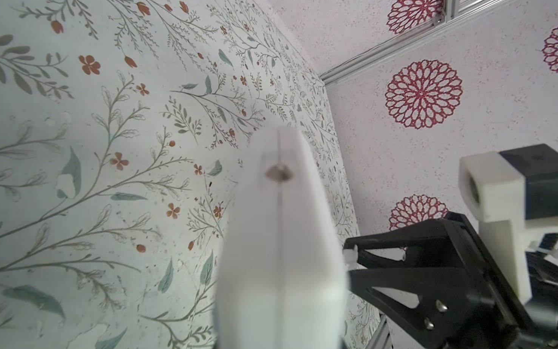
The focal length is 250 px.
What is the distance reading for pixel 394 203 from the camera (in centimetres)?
77.5

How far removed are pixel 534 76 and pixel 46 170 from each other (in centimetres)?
95.6

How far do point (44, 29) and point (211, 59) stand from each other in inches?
7.57

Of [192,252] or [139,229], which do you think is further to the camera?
[192,252]

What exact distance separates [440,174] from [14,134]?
843 millimetres

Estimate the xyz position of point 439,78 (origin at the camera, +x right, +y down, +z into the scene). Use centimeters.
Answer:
(48.6, -27.3, 74.3)

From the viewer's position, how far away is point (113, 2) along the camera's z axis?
23.9cm

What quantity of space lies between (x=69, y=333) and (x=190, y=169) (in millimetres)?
150

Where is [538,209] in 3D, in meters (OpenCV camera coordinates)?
(0.143, 0.017, 0.140)

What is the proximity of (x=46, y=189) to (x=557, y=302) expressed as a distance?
1.138 feet

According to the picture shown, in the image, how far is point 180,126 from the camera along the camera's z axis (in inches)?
10.82

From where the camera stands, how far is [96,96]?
0.675ft

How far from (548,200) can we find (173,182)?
0.273 metres

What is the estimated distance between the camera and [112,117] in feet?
0.698

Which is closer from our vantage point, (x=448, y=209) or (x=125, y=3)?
(x=125, y=3)

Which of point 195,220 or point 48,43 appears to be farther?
point 195,220

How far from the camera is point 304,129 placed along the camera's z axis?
58.4cm

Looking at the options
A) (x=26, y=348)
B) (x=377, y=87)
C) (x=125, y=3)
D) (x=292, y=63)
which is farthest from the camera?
(x=377, y=87)

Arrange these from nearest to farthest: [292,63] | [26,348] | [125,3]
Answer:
[26,348] → [125,3] → [292,63]

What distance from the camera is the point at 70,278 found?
16.8cm

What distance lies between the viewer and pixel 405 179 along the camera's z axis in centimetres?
76.7

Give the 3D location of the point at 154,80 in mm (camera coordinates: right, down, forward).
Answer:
(-130, -91, 258)

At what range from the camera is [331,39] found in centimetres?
76.0
